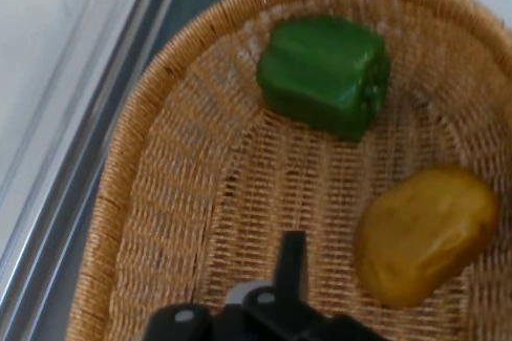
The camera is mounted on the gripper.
The breadth of the pepper is about 8.6 centimetres.
A string stretched from the basket near column 157, row 200 to the pepper near column 323, row 73 would measure 13.9 centimetres.
The distance between the camera and the basket comes out to 41.9 centimetres.
